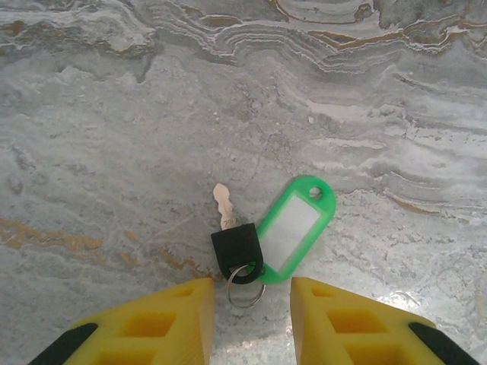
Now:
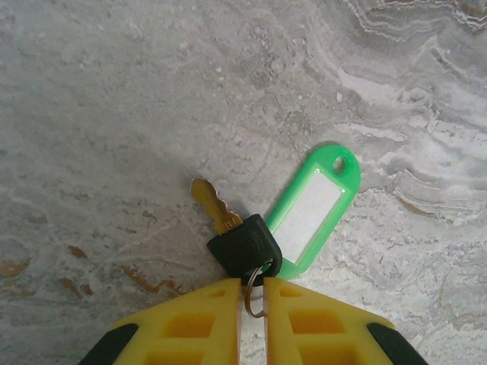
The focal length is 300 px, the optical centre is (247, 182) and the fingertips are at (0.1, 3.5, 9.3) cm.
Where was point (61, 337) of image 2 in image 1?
[119, 295]
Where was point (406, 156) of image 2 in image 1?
[389, 160]
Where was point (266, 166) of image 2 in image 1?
[257, 175]
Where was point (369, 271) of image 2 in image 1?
[374, 267]
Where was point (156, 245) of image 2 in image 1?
[180, 232]
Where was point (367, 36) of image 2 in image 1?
[327, 74]
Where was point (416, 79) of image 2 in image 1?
[383, 98]
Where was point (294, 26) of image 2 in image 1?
[266, 78]
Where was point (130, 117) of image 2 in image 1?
[161, 148]
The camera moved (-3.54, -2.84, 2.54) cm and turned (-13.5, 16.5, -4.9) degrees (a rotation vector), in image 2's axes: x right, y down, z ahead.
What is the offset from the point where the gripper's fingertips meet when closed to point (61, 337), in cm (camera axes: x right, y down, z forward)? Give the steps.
Match in image 1: (119, 295)
Lens distortion: small
Corrected for the turn = (119, 295) rotated by (13.5, -16.5, 4.9) degrees = (3, 216)
Parallax in y = 216 − 337 = -121 px
Pixels from centre = 216 − 182 = 34 px
Depth = (focal length × move down − pixels from centre × move ahead) / parallax = (300 × (-2.84) − 34 × 2.54) / (-121) = (-852 − 86.36) / (-121) = -938.36 / (-121) = 7.8 cm
Right of the camera = (x − centre x) × depth / focal length = (61 − 247) × 7.8 / 300 = -4.8 cm
Down from the camera = (y − centre y) × depth / focal length = (337 − 182) × 7.8 / 300 = 4.0 cm
From the fingertips = (right, down, depth) − fingertips = (-4.8, 4.0, 7.8) − (0.1, 3.5, 9.3) = (-4.9, 0.5, -1.5) cm
If I closed now, would that point be between the fingertips? maybe
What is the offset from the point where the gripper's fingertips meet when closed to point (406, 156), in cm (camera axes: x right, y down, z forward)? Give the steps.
Match in image 1: (389, 160)
Lens distortion: small
Corrected for the turn = (389, 160) rotated by (13.5, -16.5, 4.9) degrees = (301, 100)
Parallax in x = 301 − 406 = -105 px
Pixels from centre = 301 − 247 = 54 px
Depth = (focal length × move right − pixels from centre × move ahead) / parallax = (300 × (-3.54) − 54 × 2.54) / (-105) = (-1062 − 137.16) / (-105) = -1199.16 / (-105) = 11.4 cm
Right of the camera = (x − centre x) × depth / focal length = (406 − 247) × 11.4 / 300 = 6.0 cm
Down from the camera = (y − centre y) × depth / focal length = (156 − 182) × 11.4 / 300 = -1.0 cm
From the fingertips = (right, down, depth) − fingertips = (6.0, -1.0, 11.4) − (0.1, 3.5, 9.3) = (5.9, -4.5, 2.1) cm
If I closed now, would that point be between the fingertips? no
